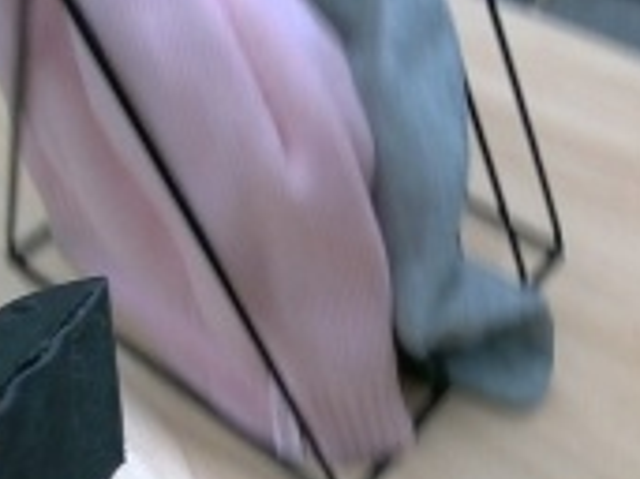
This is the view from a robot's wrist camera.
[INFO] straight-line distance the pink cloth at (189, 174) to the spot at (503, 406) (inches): 6.5
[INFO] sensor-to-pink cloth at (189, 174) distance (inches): 8.6
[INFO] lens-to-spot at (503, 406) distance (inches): 12.3
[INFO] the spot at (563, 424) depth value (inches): 12.0
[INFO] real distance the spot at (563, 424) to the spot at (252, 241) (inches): 6.0
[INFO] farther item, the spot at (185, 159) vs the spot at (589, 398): spot at (589, 398)
